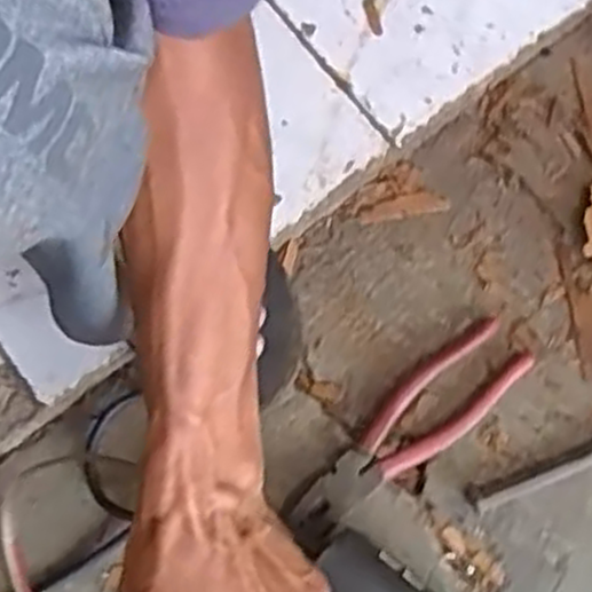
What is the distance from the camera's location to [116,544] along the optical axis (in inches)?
22.83

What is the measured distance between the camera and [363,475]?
1.884 feet

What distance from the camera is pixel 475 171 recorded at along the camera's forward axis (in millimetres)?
628

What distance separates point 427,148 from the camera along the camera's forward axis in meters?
0.636

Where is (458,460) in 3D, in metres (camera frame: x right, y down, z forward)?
(0.105, 0.105, 0.578)

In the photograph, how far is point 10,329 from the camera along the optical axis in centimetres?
61.1

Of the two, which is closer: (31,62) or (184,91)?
(31,62)

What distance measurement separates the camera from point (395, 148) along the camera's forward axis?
62.6 centimetres

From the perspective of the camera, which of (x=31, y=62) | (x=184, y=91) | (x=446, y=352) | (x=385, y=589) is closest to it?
(x=31, y=62)

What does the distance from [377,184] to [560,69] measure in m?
0.163

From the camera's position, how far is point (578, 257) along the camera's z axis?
0.602 m

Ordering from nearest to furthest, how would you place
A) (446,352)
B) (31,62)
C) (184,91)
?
(31,62), (184,91), (446,352)

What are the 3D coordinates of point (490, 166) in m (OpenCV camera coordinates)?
(0.138, -0.092, 0.626)

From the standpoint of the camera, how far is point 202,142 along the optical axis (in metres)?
0.384

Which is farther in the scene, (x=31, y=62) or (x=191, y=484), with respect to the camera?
(x=191, y=484)

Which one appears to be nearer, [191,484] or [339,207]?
[191,484]

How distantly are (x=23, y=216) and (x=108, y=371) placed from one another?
0.393 m

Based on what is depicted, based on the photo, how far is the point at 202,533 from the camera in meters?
0.407

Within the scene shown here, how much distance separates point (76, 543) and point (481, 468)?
0.265 metres

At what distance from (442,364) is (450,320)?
1.42 inches

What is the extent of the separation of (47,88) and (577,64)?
0.522 meters

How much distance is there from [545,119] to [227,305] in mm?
334

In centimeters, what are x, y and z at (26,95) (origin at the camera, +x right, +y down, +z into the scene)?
(-6.1, -4.6, 20.3)
